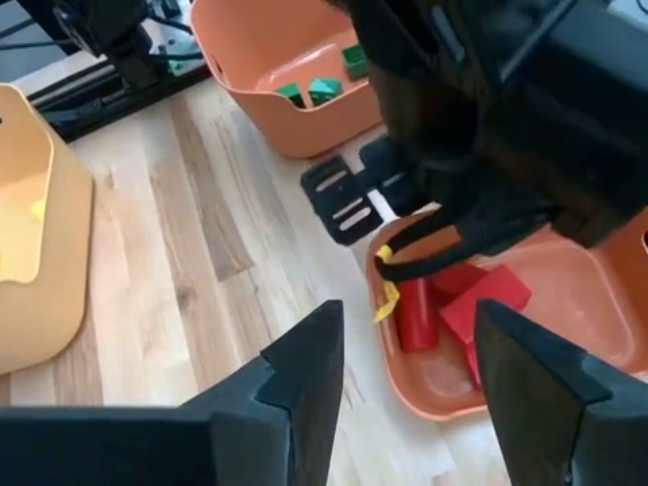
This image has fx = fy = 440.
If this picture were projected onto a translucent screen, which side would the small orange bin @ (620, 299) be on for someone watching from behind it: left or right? left
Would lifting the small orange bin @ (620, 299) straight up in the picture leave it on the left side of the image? no
